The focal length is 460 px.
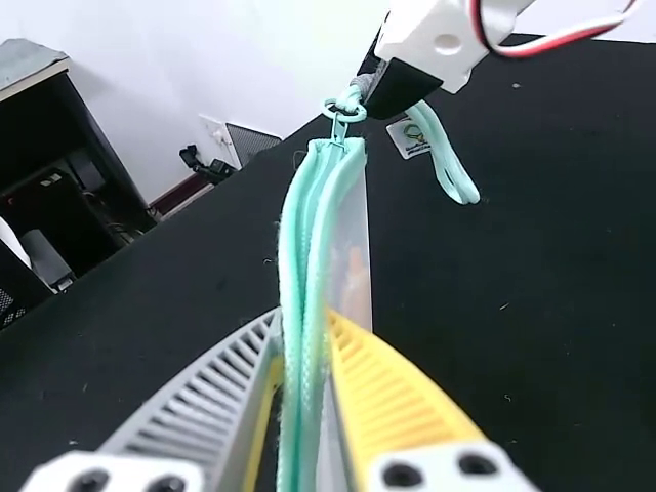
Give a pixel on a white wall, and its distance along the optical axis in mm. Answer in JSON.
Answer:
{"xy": [205, 60], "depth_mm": 1416}

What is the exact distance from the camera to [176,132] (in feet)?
5.666

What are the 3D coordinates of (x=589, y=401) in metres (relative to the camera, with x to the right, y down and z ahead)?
(0.173, 0.102, 0.296)

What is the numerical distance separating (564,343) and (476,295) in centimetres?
7.1

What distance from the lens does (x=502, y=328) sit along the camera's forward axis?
1.146 feet

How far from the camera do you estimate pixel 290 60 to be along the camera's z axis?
3.821 feet

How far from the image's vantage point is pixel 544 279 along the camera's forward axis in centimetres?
37.3

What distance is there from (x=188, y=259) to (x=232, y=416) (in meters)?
0.429

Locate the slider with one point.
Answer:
(343, 144)

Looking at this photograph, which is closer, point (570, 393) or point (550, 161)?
point (570, 393)

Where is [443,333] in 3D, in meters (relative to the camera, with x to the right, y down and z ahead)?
(0.097, 0.072, 0.358)

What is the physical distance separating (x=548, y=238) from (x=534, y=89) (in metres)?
0.265

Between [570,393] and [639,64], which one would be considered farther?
[639,64]

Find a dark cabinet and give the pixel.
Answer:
[51,174]

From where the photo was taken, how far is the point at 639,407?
0.286 m

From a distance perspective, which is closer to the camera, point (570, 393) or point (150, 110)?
point (570, 393)

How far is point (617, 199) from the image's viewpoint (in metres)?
0.414

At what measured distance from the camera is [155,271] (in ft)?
1.635

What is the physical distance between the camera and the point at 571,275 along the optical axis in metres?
0.369

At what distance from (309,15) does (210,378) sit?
3.512ft
